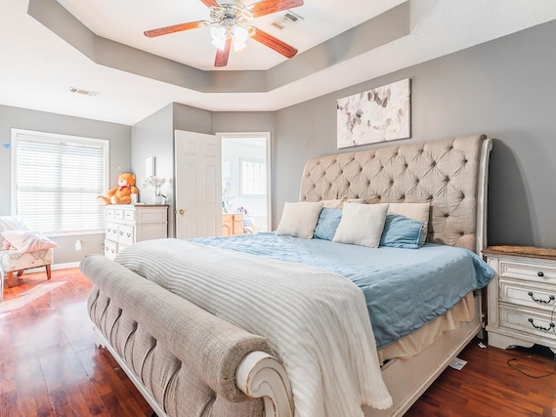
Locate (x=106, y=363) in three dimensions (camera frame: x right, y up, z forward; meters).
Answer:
(-1.10, -1.00, 1.96)

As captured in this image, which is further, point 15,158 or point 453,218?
point 15,158

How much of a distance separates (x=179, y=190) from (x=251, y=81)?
169cm

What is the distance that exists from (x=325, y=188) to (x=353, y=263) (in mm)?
1885

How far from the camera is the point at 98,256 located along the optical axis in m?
2.06

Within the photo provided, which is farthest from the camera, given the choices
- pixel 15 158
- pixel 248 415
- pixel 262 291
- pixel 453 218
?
pixel 15 158

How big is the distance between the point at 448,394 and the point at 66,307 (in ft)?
10.9

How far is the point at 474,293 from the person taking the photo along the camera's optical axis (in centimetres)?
218

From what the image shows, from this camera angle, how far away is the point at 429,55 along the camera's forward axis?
2678 mm

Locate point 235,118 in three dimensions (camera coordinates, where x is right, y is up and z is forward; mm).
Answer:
(-627, 1317, 4432)

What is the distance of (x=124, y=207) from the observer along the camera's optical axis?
4.15m

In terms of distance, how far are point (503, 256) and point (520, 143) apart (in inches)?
35.4

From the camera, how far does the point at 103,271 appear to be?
174cm

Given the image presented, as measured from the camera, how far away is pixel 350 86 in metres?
3.40

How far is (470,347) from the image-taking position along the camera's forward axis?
2.15 metres

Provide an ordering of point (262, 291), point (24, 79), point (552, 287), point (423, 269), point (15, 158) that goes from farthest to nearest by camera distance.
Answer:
point (15, 158) > point (24, 79) > point (552, 287) > point (423, 269) > point (262, 291)

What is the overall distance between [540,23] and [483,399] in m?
2.59

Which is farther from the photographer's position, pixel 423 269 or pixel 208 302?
pixel 423 269

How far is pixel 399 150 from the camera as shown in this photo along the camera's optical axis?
2822mm

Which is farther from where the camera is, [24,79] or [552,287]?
[24,79]

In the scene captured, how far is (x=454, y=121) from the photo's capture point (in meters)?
2.62

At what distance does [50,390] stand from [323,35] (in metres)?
3.34

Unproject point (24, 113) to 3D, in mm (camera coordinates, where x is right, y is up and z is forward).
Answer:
(-3625, 1360, 4407)
